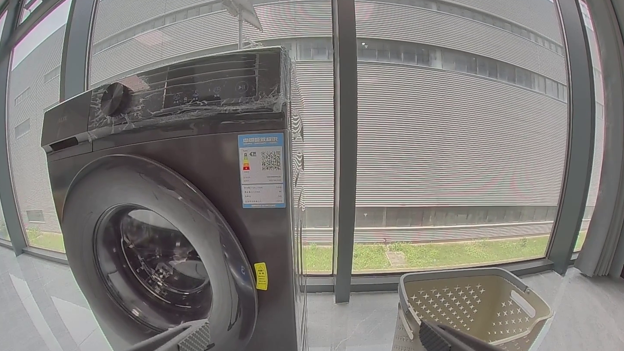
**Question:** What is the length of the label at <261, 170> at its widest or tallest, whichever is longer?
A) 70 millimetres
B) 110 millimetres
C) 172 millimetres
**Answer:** B

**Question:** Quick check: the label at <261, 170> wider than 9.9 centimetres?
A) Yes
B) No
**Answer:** B

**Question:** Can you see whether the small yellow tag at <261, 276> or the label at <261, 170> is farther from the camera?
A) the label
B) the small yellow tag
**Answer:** B

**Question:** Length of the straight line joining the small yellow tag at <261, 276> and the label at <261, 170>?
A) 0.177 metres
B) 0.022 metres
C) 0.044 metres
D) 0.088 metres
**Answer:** A

